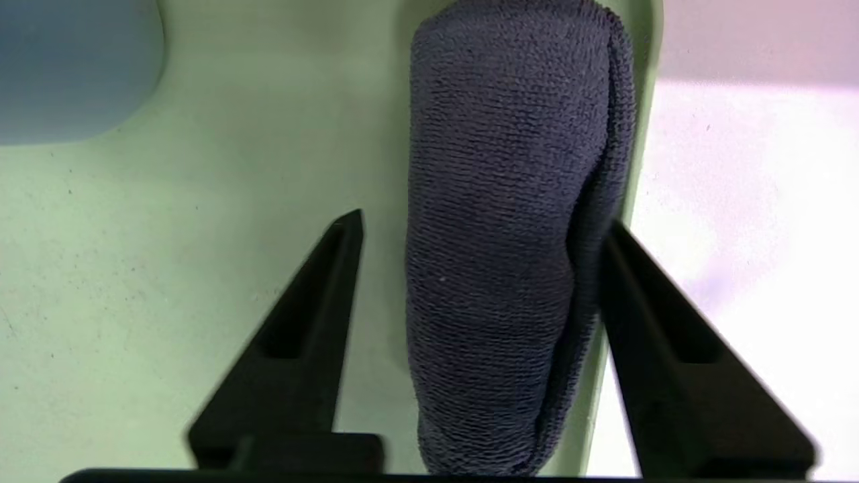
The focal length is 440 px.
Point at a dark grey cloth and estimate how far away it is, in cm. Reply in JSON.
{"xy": [523, 99], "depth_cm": 10.0}
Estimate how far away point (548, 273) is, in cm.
10.9
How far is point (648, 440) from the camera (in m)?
0.09
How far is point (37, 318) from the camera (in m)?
0.17
